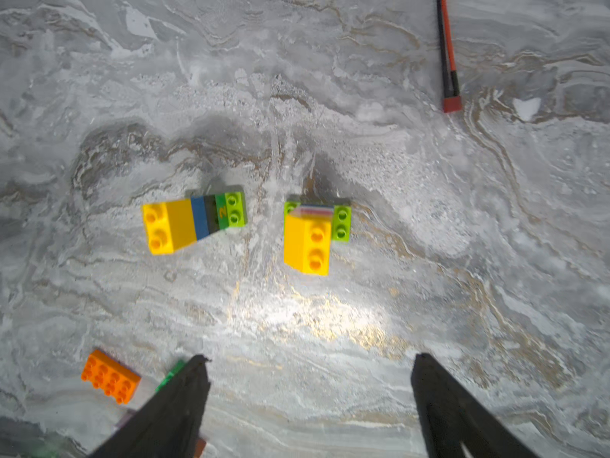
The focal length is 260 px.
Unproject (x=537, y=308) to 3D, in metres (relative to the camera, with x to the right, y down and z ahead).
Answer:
(0.222, 0.071, 0.236)

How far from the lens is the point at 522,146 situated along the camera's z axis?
0.711 feet

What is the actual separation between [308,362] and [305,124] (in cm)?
23.0

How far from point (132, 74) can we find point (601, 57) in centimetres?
41.7

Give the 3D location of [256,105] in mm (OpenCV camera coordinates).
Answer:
(-45, -110, 243)

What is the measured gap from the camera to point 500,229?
23.0cm

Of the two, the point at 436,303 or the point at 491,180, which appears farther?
the point at 436,303

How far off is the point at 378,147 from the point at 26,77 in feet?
1.202

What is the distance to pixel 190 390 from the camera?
0.277ft

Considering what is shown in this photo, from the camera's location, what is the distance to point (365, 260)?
25.3 cm

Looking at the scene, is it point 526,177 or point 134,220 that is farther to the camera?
point 134,220

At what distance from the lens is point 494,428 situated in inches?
2.41

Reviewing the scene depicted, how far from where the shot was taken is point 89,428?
342mm

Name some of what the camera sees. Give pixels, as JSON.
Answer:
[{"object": "red-tipped cable", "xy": [450, 79]}]

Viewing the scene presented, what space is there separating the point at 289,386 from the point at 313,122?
0.860 feet

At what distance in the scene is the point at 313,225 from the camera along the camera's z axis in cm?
15.7

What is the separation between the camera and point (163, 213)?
0.170 meters
